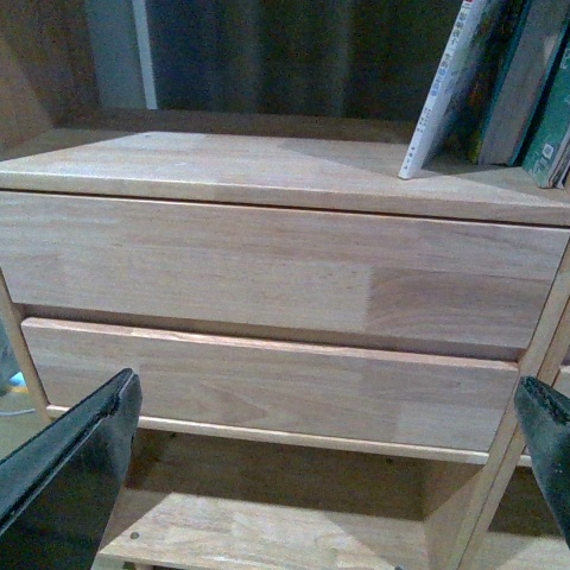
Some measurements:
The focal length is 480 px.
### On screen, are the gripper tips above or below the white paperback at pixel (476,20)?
Below

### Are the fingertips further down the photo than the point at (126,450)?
No

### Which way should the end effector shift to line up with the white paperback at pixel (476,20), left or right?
Right

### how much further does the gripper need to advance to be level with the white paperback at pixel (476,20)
0.35 m

